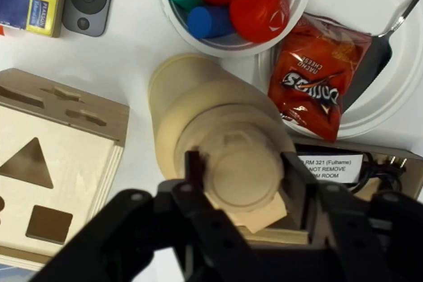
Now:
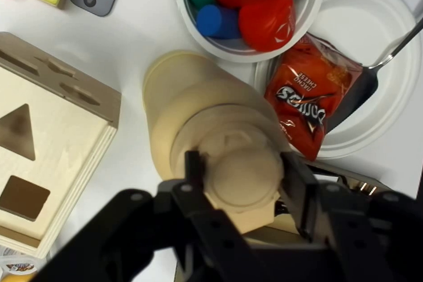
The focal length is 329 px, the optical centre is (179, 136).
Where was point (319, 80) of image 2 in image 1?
[325, 60]
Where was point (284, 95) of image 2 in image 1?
[290, 82]
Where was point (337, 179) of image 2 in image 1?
[361, 157]
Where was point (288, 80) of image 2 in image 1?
[292, 66]
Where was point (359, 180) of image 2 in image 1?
[387, 154]
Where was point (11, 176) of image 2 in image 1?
[35, 206]
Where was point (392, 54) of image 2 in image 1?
[403, 16]
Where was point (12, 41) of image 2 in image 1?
[17, 77]
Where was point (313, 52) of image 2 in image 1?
[313, 33]
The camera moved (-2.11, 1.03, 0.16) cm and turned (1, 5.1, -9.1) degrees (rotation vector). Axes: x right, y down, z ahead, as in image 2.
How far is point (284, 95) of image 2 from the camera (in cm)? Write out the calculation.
Match in image 1: (290, 82)
Lens distortion: small
Corrected for the turn = (290, 82) rotated by (-1, -5.1, 9.1) degrees = (265, 105)
Parallax in x = 265 − 284 = -19 px
Pixels from centre = 265 − 179 = 86 px
Depth = (focal length × move right − pixels from centre × move ahead) ÷ parallax = (329 × (-2.11) − 86 × 0.16) ÷ (-19) = (-694.19 − 13.76) ÷ (-19) = -707.95 ÷ (-19) = 37.3 cm
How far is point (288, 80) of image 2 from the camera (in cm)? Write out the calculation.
Match in image 1: (292, 66)
Lens distortion: small
Corrected for the turn = (292, 66) rotated by (-1, -5.1, 9.1) degrees = (269, 90)
Parallax in x = 269 − 288 = -19 px
Pixels from centre = 269 − 179 = 90 px
Depth = (focal length × move right − pixels from centre × move ahead) ÷ parallax = (329 × (-2.11) − 90 × 0.16) ÷ (-19) = (-694.19 − 14.4) ÷ (-19) = -708.59 ÷ (-19) = 37.3 cm
